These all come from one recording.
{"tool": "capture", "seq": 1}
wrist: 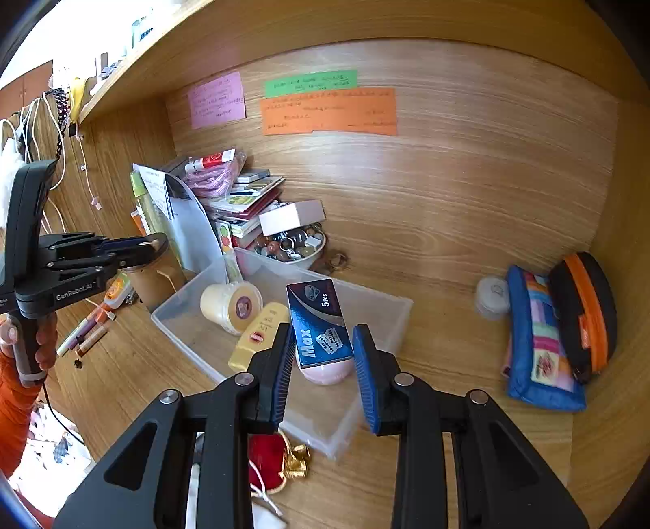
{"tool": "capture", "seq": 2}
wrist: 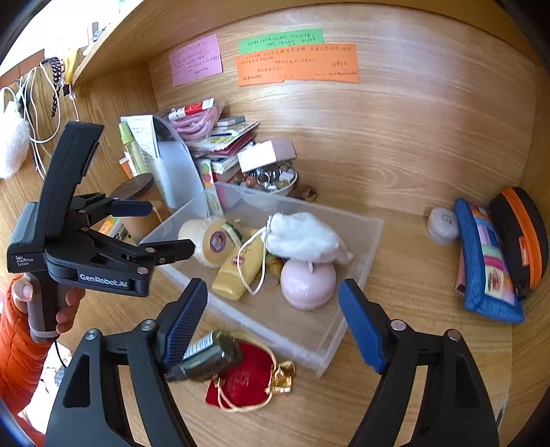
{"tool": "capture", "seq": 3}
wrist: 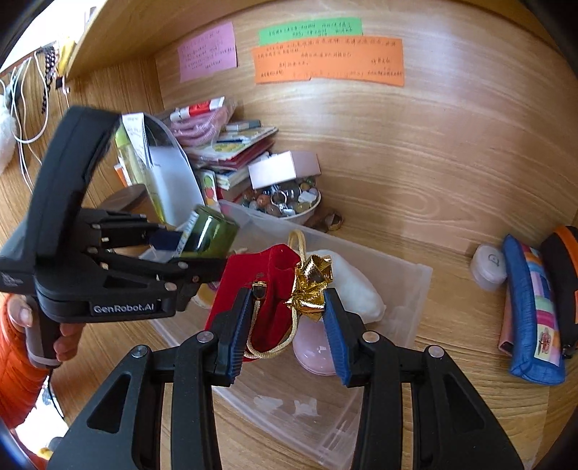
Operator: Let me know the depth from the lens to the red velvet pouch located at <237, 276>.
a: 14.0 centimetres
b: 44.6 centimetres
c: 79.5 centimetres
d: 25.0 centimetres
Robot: a
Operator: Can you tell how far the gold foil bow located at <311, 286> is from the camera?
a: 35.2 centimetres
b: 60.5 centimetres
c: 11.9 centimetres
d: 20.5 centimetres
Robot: c
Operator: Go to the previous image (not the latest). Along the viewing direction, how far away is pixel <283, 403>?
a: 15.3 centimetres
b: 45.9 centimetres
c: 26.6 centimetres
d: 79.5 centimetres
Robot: a
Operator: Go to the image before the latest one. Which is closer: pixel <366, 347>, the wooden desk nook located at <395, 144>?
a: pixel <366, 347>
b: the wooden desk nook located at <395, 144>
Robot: a
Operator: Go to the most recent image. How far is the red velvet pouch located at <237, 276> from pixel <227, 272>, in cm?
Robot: 0.7 centimetres
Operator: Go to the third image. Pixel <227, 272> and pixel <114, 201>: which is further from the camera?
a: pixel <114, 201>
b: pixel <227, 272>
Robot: a
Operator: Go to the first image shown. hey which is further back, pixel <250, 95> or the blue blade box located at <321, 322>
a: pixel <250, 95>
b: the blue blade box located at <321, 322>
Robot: a
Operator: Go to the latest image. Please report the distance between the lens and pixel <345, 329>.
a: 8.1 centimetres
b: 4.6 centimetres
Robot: a
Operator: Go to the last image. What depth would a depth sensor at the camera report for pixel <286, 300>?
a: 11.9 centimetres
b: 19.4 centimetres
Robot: a
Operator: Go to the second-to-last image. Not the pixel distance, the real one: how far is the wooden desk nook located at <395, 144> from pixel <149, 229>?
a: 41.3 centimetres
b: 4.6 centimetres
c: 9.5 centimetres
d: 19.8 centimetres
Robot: a
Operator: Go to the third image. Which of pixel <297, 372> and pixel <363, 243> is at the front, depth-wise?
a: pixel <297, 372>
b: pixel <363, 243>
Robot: a
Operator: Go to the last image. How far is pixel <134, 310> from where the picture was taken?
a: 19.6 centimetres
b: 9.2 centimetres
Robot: b
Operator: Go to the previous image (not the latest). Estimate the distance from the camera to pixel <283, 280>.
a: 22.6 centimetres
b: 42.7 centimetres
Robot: a
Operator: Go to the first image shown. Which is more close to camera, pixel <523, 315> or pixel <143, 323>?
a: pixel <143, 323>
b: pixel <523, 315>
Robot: b
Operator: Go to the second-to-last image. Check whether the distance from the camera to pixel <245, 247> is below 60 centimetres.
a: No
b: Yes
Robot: b
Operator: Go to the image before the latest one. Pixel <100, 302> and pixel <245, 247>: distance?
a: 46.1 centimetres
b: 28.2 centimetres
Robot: b
